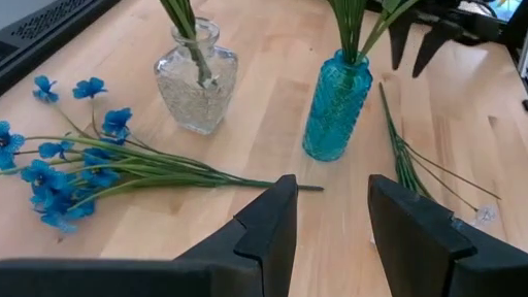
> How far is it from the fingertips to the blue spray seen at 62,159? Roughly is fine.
The fingertips are 34 centimeters from the blue spray seen at 62,159.
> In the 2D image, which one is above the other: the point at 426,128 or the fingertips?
The point at 426,128 appears above the fingertips in the 2D image.
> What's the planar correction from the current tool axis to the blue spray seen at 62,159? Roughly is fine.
To line the gripper up with the blue spray seen at 62,159 in its own frame, it should move 26 centimeters left and 8 centimeters down.
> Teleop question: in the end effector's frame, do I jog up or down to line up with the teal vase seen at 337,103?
In the gripper's frame, pointing straight at the teal vase seen at 337,103 requires the gripper to move down.
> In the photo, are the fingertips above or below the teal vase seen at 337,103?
In the photo, the fingertips are below the teal vase seen at 337,103.
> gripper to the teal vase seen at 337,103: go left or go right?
My answer: right.
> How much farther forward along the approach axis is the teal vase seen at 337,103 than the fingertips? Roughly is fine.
Close to 24 centimeters.
